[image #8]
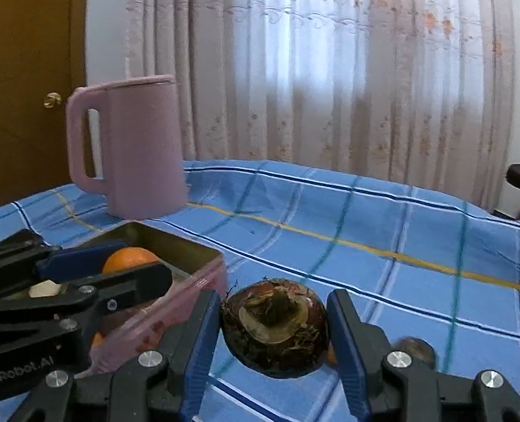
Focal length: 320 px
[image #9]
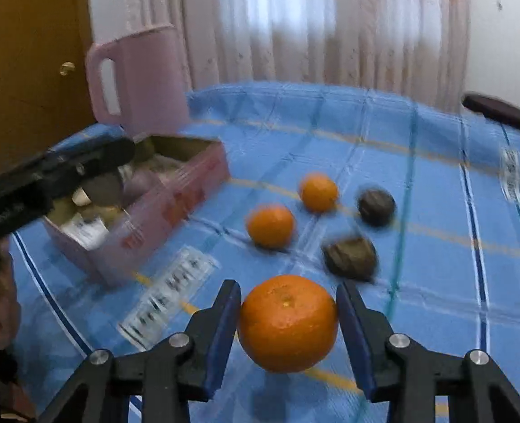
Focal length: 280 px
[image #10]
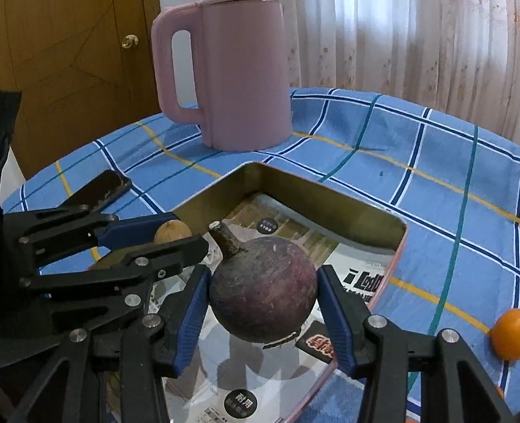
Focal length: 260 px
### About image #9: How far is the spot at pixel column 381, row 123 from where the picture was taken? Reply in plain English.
Looks like 14 inches.

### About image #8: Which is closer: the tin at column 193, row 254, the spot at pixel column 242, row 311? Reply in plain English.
Should be the spot at pixel column 242, row 311.

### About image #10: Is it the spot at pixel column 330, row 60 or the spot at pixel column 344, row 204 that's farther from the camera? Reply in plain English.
It would be the spot at pixel column 330, row 60.

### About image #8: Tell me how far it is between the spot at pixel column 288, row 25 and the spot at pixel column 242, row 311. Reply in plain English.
About 48 inches, straight-line.

